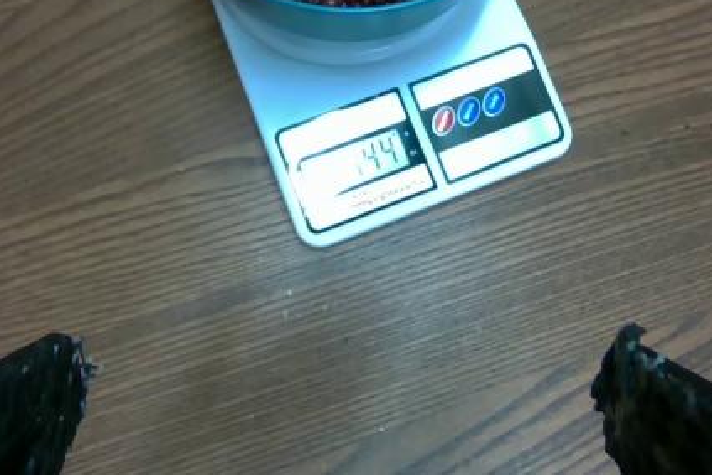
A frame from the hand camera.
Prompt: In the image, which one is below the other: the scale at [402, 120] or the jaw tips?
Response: the jaw tips

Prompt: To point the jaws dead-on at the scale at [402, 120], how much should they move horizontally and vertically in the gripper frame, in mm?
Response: 27 millimeters to the right and 26 millimeters down

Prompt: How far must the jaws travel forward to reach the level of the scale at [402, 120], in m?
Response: 0.193 meters

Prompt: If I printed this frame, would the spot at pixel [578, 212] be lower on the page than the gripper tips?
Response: no

